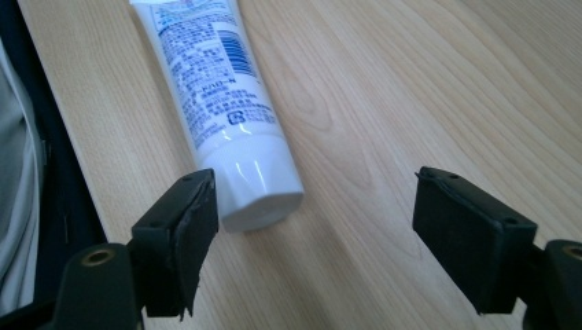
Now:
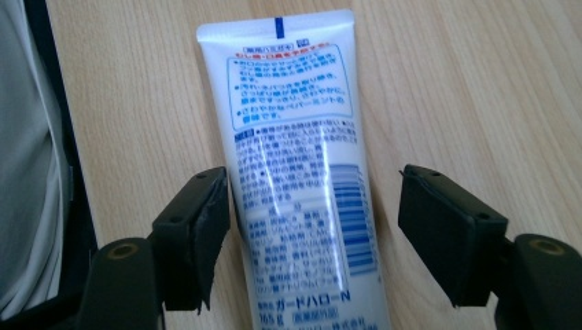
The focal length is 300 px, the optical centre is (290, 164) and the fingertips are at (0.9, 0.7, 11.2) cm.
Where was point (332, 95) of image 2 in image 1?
[217, 5]
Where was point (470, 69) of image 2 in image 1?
out of view
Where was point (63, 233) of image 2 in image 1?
[40, 199]
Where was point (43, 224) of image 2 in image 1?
[21, 191]
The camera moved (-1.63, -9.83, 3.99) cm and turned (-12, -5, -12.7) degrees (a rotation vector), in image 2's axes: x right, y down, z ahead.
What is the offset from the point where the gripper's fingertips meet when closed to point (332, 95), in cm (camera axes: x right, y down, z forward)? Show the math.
Match in image 1: (217, 5)
Lens distortion: small
Corrected for the turn = (217, 5) rotated by (12, 5, 12.7) degrees = (284, -95)
Shift in y = -95 − 95 = -190 px
Pixels from centre = -95 − 164 = -259 px
Depth = (focal length × move down − pixels from centre × move ahead) / shift = (300 × (-9.83) − (-259) × 3.99) / (-190) = (-2949 − (-1033.41)) / (-190) = -1915.59 / (-190) = 10.1 cm
Right of the camera = (x − centre x) × depth / focal length = (332 − 290) × 10.1 / 300 = 1.4 cm
Down from the camera = (y − centre y) × depth / focal length = (95 − 164) × 10.1 / 300 = -2.3 cm
Offset = (right, down, depth) − fingertips = (1.4, -2.3, 10.1) − (0.9, 0.7, 11.2) = (0.5, -3.0, -1.1) cm
Between the fingers? no
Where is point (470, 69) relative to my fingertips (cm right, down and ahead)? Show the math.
Match in image 1: out of view, so can't triangulate
Estimated depth ≈ 12.5 cm
Right of the camera = (x − centre x) × depth / focal length = (470 − 290) × 12.5 / 300 = 7.5 cm
Down from the camera = (y − centre y) × depth / focal length = (69 − 164) × 12.5 / 300 = -4.0 cm
Offset = (right, down, depth) − fingertips = (7.5, -4.0, 12.5) − (0.9, 0.7, 11.2) = (6.6, -4.7, 1.3) cm
Between the fingers? no
